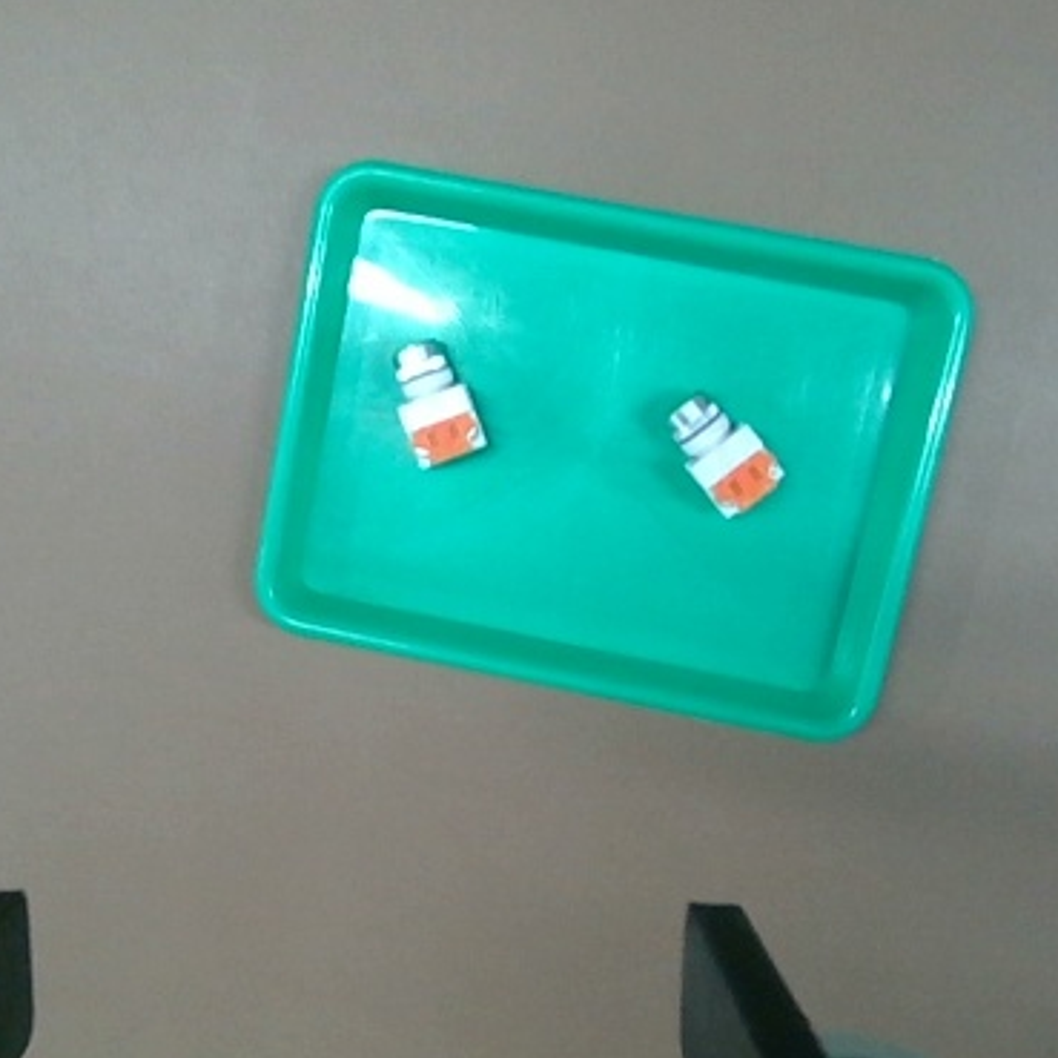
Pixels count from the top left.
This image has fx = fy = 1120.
Test: the green tray width greater than 58 centimetres? Return JSON.
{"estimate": false}
I want to know how far the green tray is from the camera. I need it in cm. Return JSON.
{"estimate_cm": 61.3}
